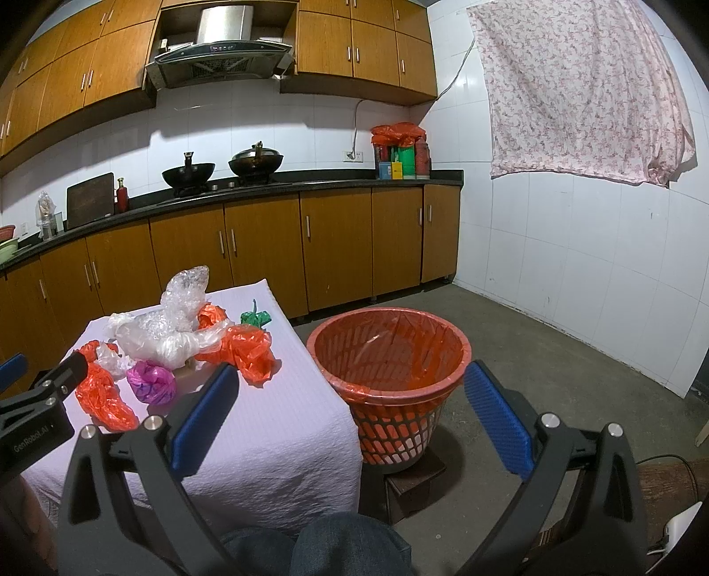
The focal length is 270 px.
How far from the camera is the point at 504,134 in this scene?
4.247 feet

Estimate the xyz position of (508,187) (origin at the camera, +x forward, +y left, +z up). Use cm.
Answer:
(138.7, -95.5, 62.4)

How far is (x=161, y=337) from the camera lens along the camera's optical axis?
33.7 centimetres

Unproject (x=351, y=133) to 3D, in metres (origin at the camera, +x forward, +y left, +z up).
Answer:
(1.819, 0.007, 1.177)

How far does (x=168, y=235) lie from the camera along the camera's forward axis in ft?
3.399

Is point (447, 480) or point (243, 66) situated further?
point (243, 66)

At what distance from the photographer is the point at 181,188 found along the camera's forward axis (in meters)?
1.201

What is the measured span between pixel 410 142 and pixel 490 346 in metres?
1.499

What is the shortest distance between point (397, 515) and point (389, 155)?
2.094m

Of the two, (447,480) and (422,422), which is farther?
(447,480)

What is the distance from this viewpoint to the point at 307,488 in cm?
26.9

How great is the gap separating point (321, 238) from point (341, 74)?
1.074m

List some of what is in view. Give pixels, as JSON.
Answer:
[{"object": "orange waste basket", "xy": [389, 390]}]

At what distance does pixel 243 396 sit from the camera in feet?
1.085

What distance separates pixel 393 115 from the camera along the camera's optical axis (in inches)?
75.05

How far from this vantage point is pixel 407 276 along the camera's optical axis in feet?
5.744

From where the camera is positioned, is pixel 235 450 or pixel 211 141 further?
pixel 211 141

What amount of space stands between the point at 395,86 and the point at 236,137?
1.128m
